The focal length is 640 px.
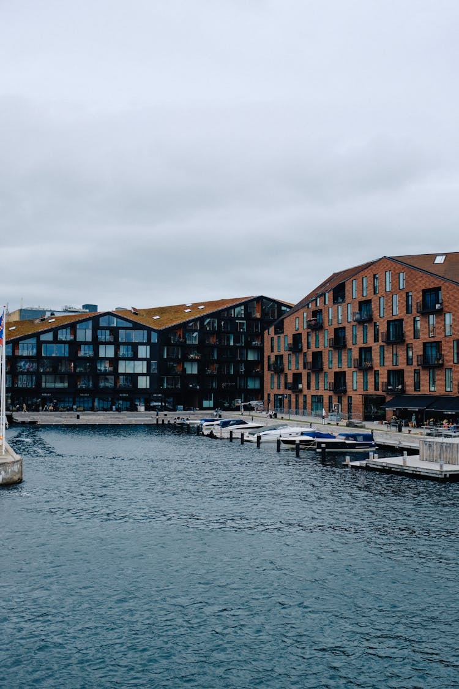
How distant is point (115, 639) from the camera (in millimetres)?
21984

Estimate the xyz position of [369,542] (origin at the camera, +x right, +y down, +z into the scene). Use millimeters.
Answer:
(7271, 10234, 33000)

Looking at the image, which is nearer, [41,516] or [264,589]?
[264,589]

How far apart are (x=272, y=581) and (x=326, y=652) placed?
649 cm

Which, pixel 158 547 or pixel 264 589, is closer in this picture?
pixel 264 589

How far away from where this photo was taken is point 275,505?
4206 centimetres

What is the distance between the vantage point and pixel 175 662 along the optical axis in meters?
20.5

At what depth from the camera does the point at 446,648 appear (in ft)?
70.2

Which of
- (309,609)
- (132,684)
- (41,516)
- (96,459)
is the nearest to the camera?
(132,684)

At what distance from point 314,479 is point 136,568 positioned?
2550 cm

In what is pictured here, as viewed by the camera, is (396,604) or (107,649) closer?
(107,649)

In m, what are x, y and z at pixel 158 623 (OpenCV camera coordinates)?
(-2.60, 10.16, 23.27)

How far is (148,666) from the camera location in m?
20.2

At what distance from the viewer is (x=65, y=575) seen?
1098 inches

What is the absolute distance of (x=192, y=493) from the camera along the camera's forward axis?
46.1 m

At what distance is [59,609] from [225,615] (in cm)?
638

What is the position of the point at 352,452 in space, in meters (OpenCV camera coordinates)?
(13.29, 11.74, 69.06)

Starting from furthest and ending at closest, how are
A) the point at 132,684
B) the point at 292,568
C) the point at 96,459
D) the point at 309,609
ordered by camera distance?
1. the point at 96,459
2. the point at 292,568
3. the point at 309,609
4. the point at 132,684

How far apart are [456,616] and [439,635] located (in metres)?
1.97

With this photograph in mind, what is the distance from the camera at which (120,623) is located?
915 inches

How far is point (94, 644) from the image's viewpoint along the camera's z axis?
70.8ft

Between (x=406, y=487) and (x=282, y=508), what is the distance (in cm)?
1177

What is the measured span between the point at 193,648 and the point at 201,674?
1661mm
